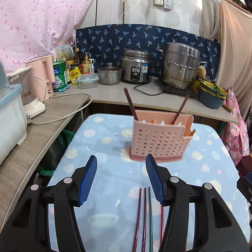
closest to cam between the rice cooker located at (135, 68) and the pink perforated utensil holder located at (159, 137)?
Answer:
the pink perforated utensil holder
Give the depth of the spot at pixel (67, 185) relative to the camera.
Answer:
approx. 6.7 cm
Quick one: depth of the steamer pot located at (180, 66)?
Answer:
approx. 64.8 cm
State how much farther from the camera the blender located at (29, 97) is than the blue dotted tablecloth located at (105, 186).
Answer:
approx. 15.7 cm
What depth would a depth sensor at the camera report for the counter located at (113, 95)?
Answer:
approx. 68.7 cm
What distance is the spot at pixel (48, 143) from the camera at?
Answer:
approx. 31.5 cm
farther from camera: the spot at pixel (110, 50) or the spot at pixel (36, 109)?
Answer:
the spot at pixel (110, 50)
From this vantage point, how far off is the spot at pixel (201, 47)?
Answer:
approx. 79.5 cm
